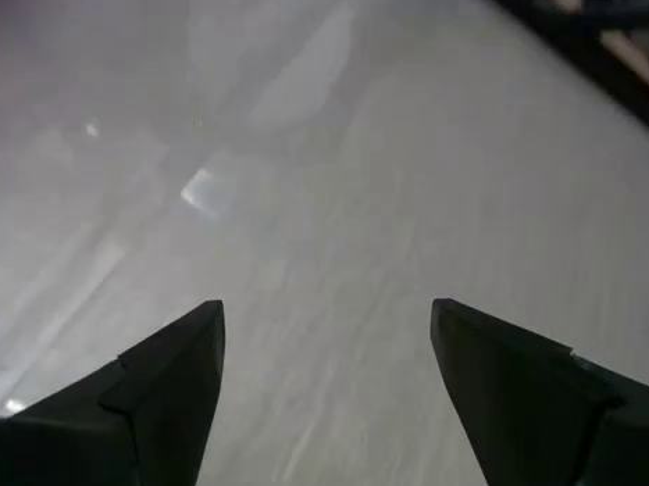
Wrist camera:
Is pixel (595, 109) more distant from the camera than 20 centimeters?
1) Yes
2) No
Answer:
1
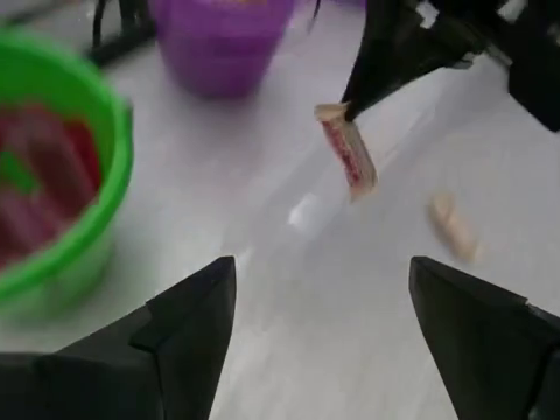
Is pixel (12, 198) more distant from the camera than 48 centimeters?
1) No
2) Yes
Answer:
1
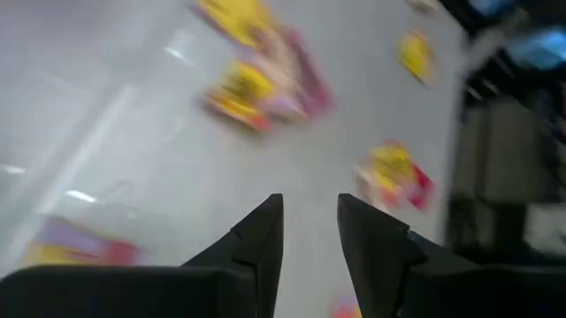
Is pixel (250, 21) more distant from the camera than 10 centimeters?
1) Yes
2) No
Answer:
1
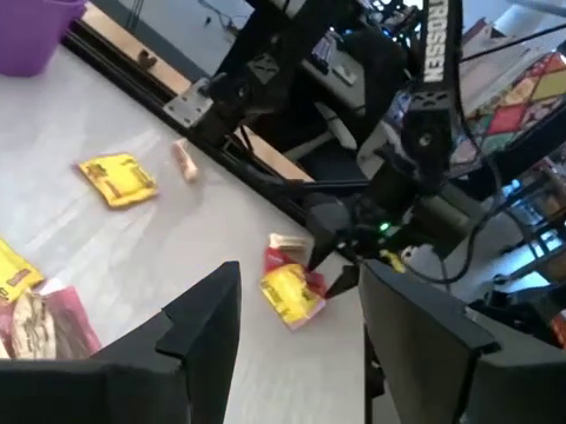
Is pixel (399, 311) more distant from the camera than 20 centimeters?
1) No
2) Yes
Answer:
1
